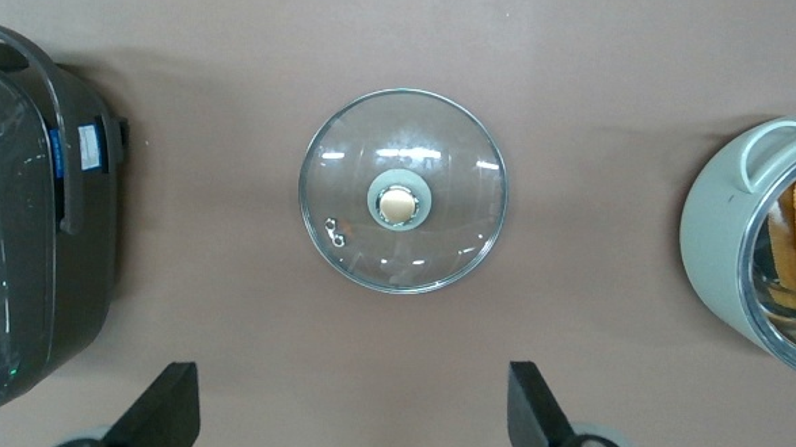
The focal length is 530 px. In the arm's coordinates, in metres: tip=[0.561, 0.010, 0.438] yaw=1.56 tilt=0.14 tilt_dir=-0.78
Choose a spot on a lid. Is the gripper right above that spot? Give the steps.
Lid: pixel (403, 179)
Where the gripper would land: (417, 156)
Gap right in the picture ≈ -0.014 m
Gap up in the picture ≈ -0.019 m
Picture right, in the arm's axes = (cos(yaw), sin(yaw)) = (cos(1.56), sin(1.56)) = (0.011, 1.000)
Picture up, in the arm's axes = (-sin(yaw), cos(yaw)) = (-1.000, 0.011)
Move = gap right × picture right + gap up × picture up = -0.014 × (0.011, 1.000) + (-0.019) × (-1.000, 0.011) = (0.019, -0.014) m
Goal = tip + move = (0.561, 0.010) + (0.019, -0.014) = (0.580, -0.004) m
Length of the move = √(0.019² + (-0.014)²) = 0.024 m
Lined up (within 0.02 m)? 0.024 ≥ 0.02, so no
